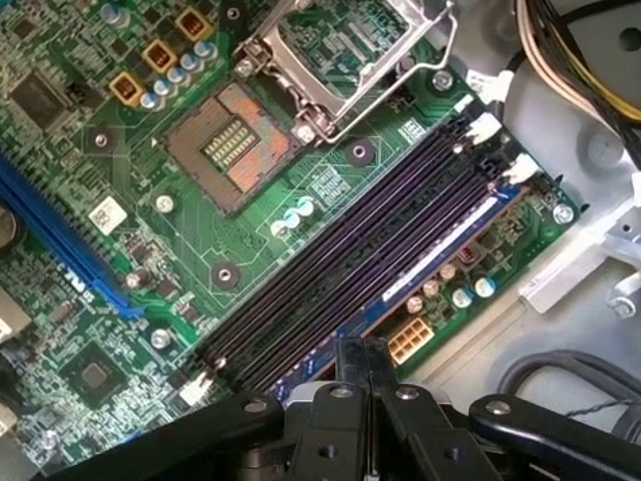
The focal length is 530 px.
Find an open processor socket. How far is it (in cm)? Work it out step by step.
Location: (232, 144)
Opposite edges: (195, 108), (264, 183)
Size in pixels = sqrt((264 - 195)^2 + (183 - 108)^2) = 102 px
Physical size ≈ 4.1 cm
Distance from the camera = focal length * physical size / size in pixels = 530 * 4.1 / 102 = 21.3 cm
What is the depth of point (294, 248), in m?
0.220
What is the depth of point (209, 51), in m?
0.208
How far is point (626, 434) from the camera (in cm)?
20.2
